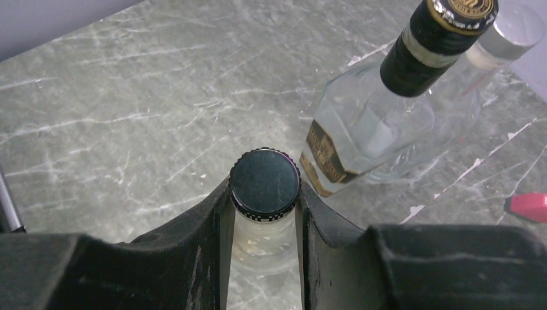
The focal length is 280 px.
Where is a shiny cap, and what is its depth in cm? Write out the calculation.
Location: (264, 174)
Edges: (264, 148), (264, 221)
Apparent span = 221 - 148 = 73 px
Physical span ≈ 2.8 cm
Distance from the camera = focal length × physical span / apparent span = 280 × 2.8 / 73 = 10.7 cm
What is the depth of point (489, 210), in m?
0.37
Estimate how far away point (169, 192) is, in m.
0.36
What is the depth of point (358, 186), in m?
0.37
